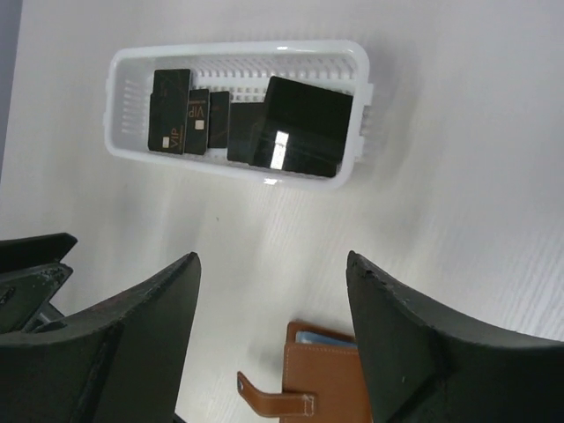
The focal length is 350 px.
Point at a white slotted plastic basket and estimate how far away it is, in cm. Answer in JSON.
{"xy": [240, 68], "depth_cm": 31.1}
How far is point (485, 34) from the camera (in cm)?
23.0
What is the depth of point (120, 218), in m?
0.42
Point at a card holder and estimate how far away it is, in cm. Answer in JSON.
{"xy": [323, 387], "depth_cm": 27.3}
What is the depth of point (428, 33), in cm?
24.6
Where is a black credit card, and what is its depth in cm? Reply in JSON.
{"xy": [220, 100], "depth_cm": 32.8}
